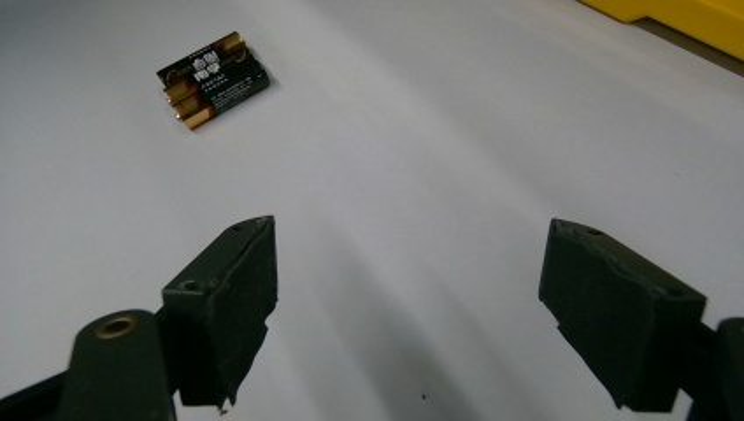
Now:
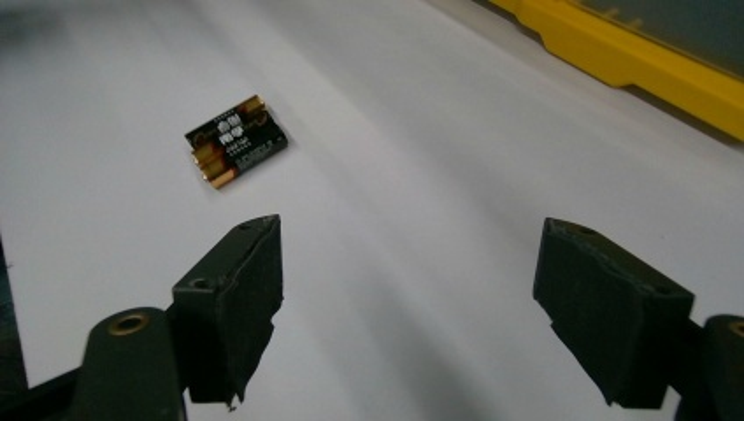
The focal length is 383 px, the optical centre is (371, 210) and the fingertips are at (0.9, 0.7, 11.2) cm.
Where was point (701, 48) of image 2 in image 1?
out of view
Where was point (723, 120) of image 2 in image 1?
out of view
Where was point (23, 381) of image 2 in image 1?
out of view
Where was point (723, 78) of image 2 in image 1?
out of view
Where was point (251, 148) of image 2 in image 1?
[229, 84]
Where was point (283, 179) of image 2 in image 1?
[263, 119]
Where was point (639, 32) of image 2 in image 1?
out of view
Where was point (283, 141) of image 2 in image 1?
[263, 78]
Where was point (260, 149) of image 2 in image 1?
[239, 86]
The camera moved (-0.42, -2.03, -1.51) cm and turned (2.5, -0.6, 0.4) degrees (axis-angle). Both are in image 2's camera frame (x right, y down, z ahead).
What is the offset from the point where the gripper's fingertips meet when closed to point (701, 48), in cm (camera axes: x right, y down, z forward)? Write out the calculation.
In image 1: out of view, so can't triangulate
Depth by eye ≈ 18.9 cm
Right of the camera ≈ 16.4 cm
Down from the camera ≈ -8.1 cm
From the fingertips = (right, down, depth) - fingertips = (16.4, -8.1, 18.9) - (0.9, 0.7, 11.2) = (15.5, -8.8, 7.7) cm
Between the fingers? no
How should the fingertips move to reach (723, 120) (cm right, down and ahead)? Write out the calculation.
In image 1: out of view, so can't triangulate
Depth by eye ≈ 18.2 cm
Right of the camera ≈ 16.9 cm
Down from the camera ≈ -4.3 cm
From the fingertips = (right, down, depth) - fingertips = (16.9, -4.3, 18.2) - (0.9, 0.7, 11.2) = (16.0, -5.0, 7.0) cm
Between the fingers? no
